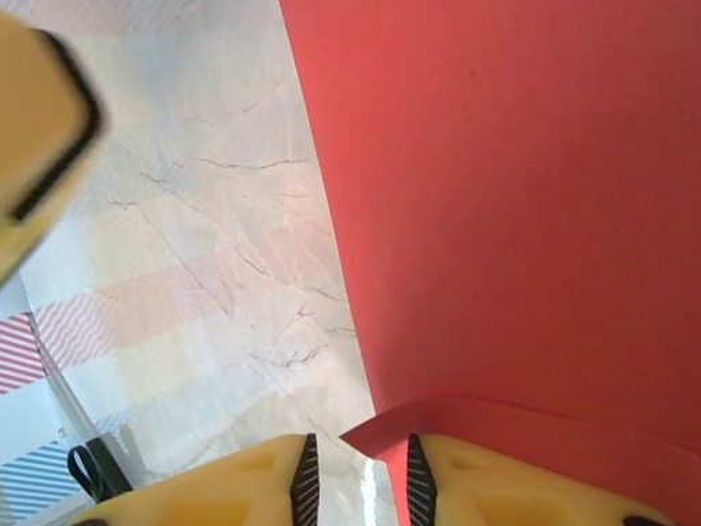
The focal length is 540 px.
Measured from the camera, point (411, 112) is 74 mm away.
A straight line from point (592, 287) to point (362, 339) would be 49 mm long.
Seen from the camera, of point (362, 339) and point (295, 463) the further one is point (362, 339).
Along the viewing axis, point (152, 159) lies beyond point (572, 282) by 93 mm.
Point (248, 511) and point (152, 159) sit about 116 mm from each other.
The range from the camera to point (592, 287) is 60 mm.
